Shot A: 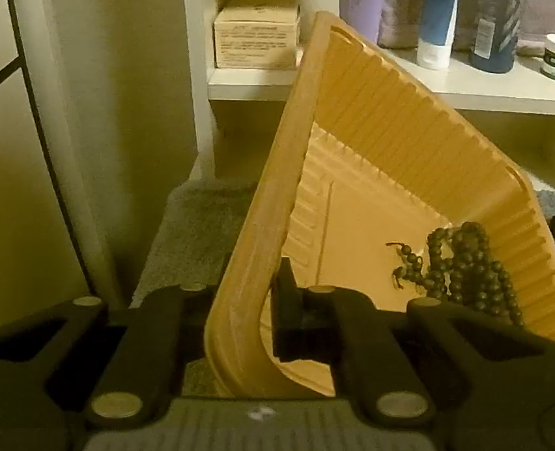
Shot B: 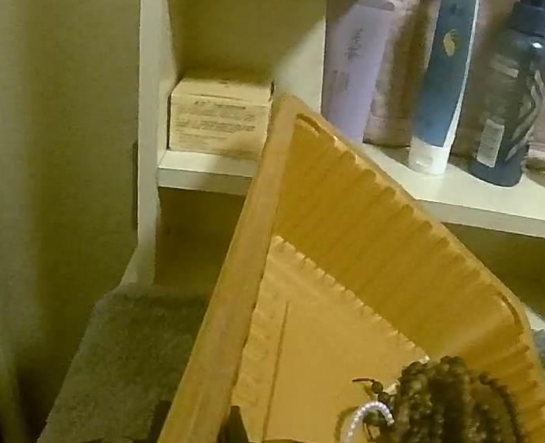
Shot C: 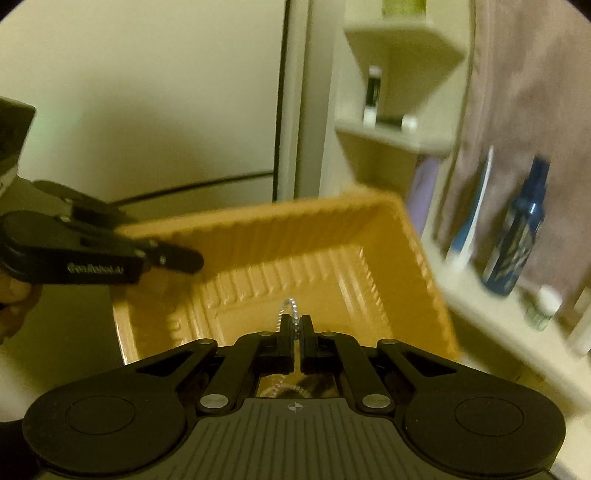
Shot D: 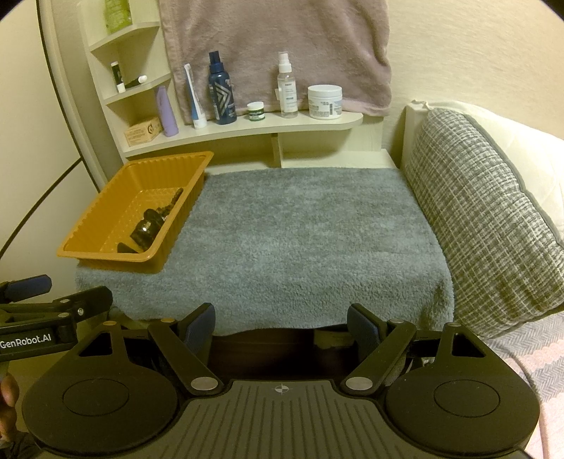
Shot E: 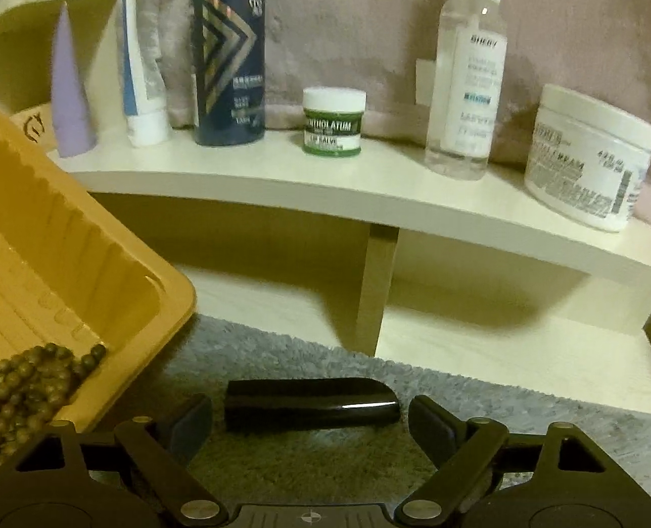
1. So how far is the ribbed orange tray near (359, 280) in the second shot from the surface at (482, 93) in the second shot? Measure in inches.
The distance is about 6.4 inches.
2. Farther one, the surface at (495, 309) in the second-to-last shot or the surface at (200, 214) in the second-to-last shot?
The farther one is the surface at (200, 214) in the second-to-last shot.
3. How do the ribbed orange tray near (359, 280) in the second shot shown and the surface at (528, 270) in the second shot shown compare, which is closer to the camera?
The ribbed orange tray near (359, 280) in the second shot shown is closer.
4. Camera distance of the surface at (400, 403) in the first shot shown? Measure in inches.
Close to 2.5 inches.
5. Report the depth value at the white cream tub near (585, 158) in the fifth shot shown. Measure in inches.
It's 5.1 inches away.
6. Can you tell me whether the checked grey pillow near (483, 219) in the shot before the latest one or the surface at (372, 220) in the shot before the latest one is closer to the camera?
The nearer one is the checked grey pillow near (483, 219) in the shot before the latest one.
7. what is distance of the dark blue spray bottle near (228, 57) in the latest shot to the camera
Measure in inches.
6.7 inches.
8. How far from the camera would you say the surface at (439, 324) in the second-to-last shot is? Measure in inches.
Maybe 11.4 inches.
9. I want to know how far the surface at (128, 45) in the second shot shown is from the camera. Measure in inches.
It's about 16.3 inches away.
